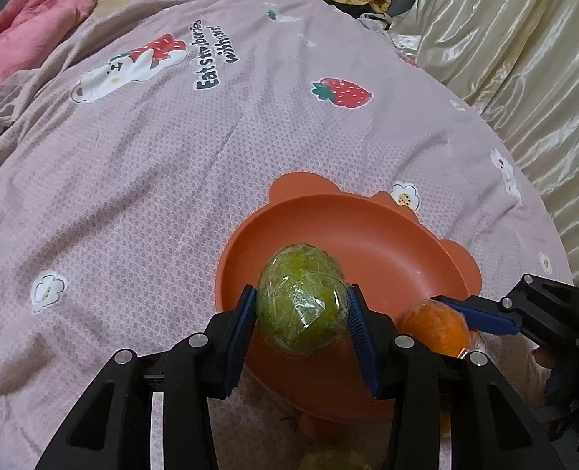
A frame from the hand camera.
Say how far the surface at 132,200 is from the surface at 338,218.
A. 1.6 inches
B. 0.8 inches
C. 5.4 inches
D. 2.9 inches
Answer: C.
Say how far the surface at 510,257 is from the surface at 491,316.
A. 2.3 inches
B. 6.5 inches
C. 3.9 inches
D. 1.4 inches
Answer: B.
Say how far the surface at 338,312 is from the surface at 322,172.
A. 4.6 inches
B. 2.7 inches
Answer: A.
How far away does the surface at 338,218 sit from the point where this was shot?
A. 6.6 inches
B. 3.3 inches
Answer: A.
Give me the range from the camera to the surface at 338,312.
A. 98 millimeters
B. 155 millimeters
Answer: A.
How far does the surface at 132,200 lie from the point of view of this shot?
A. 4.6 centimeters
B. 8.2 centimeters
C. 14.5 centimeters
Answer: C.
